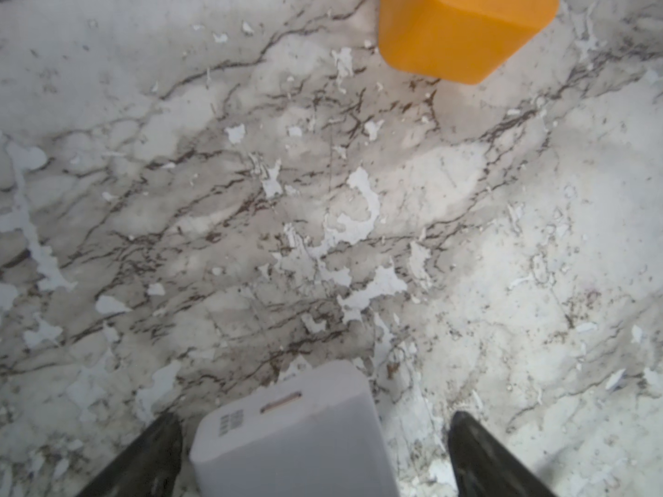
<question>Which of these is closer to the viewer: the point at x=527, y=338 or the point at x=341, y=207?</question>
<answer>The point at x=341, y=207.</answer>
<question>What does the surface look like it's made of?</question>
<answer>Marble or a marble-patterned material</answer>
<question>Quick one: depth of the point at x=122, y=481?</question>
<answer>6.3 cm.</answer>
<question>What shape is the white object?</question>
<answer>It is a block with rounded corners.</answer>
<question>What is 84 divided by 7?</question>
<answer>It's 12</answer>
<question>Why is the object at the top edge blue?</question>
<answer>The object at the top edge isn't blue; it's orange.</answer>
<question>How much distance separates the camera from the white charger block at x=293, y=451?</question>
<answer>7.8 cm.</answer>
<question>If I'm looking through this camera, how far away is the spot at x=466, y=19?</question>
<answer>9.7 cm.</answer>
